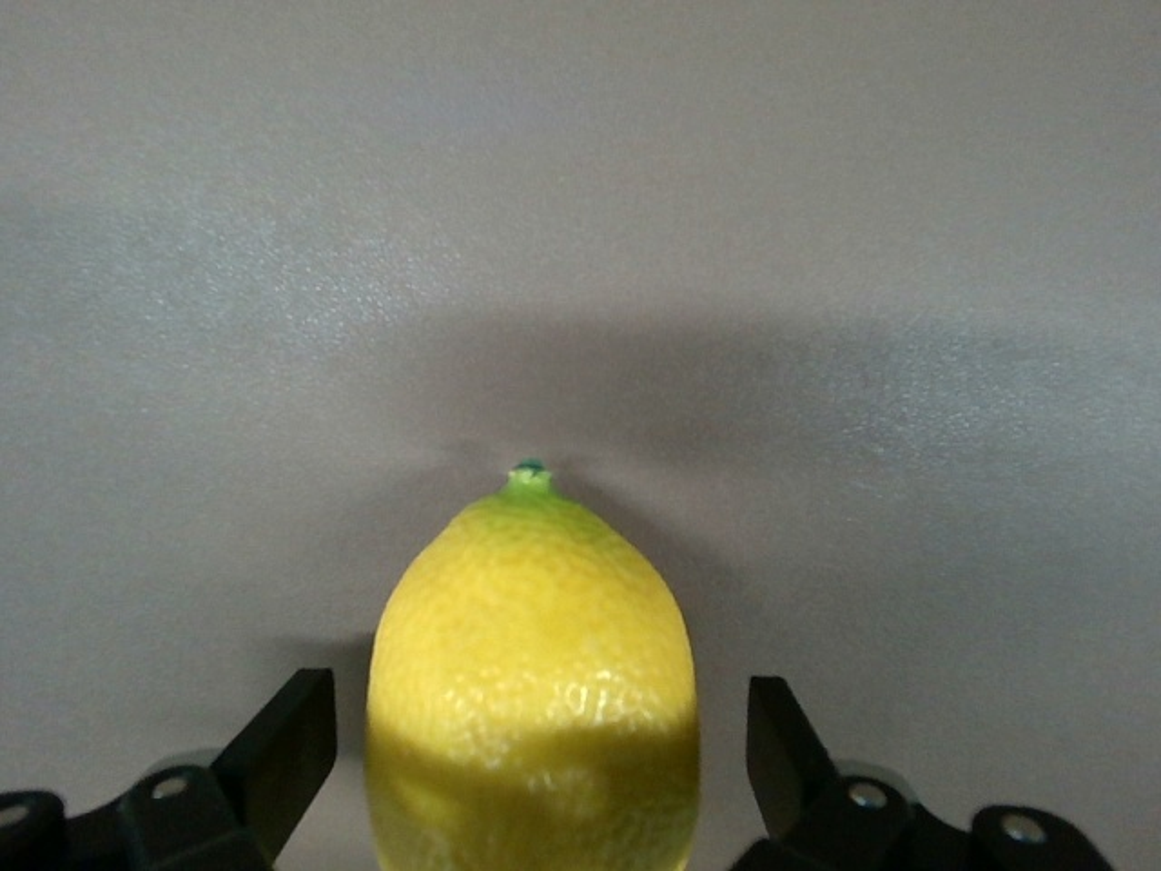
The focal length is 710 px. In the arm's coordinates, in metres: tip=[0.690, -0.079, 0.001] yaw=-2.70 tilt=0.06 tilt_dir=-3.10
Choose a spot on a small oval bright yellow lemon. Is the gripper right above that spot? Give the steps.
Small oval bright yellow lemon: at (534, 683)
Going straight down, the gripper lands at: (542, 706)
Gap right in the picture ~ 0.001 m
Gap up in the picture ~ 0.032 m
Picture right, in the arm's axes = (cos(yaw), sin(yaw)) = (cos(-2.70), sin(-2.70)) = (-0.904, -0.427)
Picture up, in the arm's axes = (-sin(yaw), cos(yaw)) = (0.427, -0.904)
Move = gap right * picture right + gap up * picture up = 0.001 * (-0.904, -0.427) + 0.032 * (0.427, -0.904) = (0.013, -0.029) m
New position = tip + move = (0.690, -0.079) + (0.013, -0.029) = (0.703, -0.108) m
Distance to move = sqrt(0.013**2 + (-0.029)**2) = 0.032 m
Lined up (within 0.02 m)? 0.032 >= 0.02, so no
